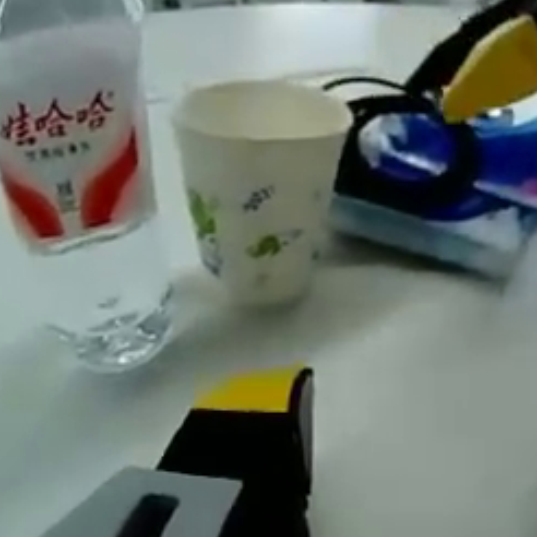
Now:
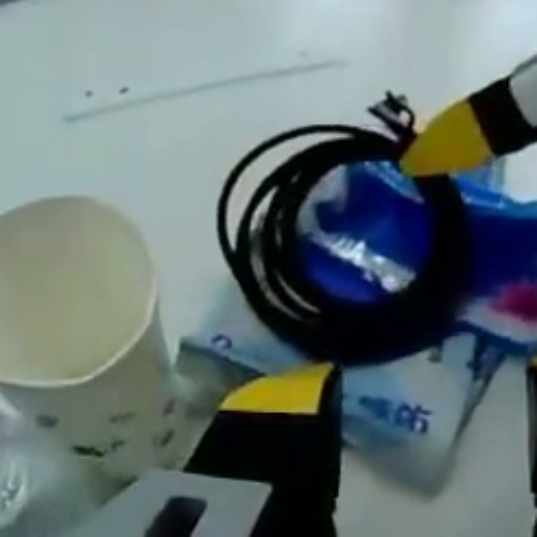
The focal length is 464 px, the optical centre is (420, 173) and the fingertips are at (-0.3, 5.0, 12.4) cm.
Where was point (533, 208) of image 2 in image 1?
[533, 124]
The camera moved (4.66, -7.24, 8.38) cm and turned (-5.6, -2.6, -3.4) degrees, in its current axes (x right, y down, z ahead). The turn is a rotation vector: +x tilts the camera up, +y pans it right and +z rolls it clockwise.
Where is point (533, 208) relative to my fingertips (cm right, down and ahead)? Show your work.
In image 1: (533, 124)
Lens distortion: small
Without the rotation = (533, 124) rotated by (5.6, 2.6, 3.4) degrees = (562, 84)
Disparity in y = 84 - 208 = -124 px
Pixels from centre = 84 - 173 = -89 px
Depth = (focal length × move down - pixels from centre × move ahead) / disparity = (464 × (-7.24) - (-89) × 8.38) / (-124) = (-3359.36 - (-745.82)) / (-124) = -2613.54 / (-124) = 21.1 cm
Right of the camera ≈ 5.3 cm
Down from the camera ≈ 1.6 cm
From the fingertips = (right, down, depth) - fingertips = (5.3, 1.6, 21.1) - (-0.3, 5.0, 12.4) = (5.6, -3.4, 8.7) cm
Is that point where the fingertips would close? no
